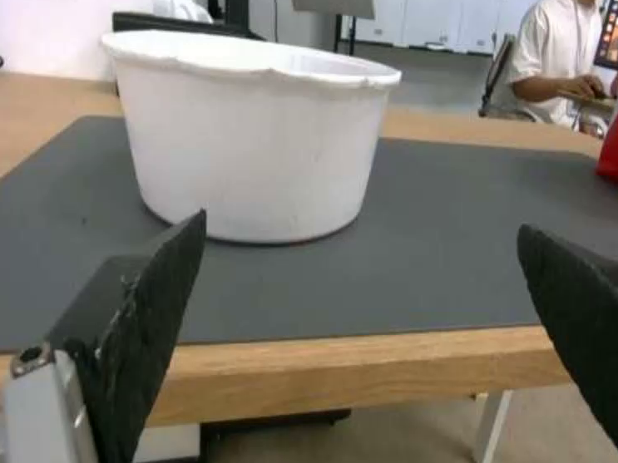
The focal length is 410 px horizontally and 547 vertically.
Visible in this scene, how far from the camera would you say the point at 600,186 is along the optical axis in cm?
57.2

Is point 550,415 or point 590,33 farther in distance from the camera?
point 590,33

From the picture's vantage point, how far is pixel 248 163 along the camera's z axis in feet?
0.939

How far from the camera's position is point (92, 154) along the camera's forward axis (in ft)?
1.439

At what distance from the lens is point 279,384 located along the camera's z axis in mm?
229

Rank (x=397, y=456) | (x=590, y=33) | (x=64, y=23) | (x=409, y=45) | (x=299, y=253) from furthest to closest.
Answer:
(x=409, y=45) > (x=590, y=33) > (x=397, y=456) > (x=64, y=23) > (x=299, y=253)

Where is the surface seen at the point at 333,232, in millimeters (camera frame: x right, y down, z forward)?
(21, 1, 352)

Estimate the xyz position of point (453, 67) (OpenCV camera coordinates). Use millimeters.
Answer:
(1166, -988, 3212)

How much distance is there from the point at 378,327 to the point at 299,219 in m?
0.097

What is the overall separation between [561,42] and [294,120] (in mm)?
2114

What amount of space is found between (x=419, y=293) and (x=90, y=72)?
0.744m

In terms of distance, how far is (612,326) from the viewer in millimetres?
87

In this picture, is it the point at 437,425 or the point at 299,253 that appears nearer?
the point at 299,253

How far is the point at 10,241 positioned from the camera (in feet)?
0.934

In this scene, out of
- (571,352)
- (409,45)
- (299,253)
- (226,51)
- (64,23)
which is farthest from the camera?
(409,45)

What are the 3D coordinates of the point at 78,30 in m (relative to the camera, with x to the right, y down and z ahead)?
(-0.422, -0.277, 0.761)

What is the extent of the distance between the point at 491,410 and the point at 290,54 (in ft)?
3.303

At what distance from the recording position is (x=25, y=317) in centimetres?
22.8

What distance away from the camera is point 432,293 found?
295mm

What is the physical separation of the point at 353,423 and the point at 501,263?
3.354ft

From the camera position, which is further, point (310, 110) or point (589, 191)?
point (589, 191)

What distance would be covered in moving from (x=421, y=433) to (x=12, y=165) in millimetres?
1196

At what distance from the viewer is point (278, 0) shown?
2883 millimetres
